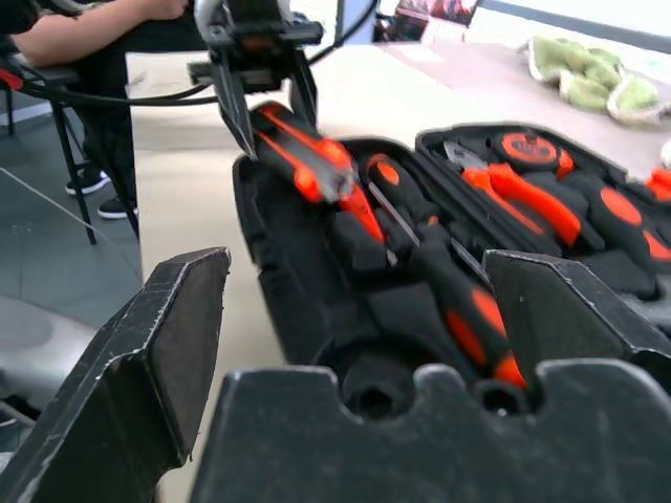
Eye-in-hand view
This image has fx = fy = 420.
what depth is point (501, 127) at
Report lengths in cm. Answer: Roughly 37.7 cm.
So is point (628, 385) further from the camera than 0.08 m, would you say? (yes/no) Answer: No.
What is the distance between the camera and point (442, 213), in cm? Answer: Roughly 27.6 cm.
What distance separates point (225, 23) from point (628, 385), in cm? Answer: Roughly 27.2 cm.
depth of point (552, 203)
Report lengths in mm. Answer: Roughly 280 mm.
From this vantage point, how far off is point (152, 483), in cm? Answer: Roughly 6.5 cm.
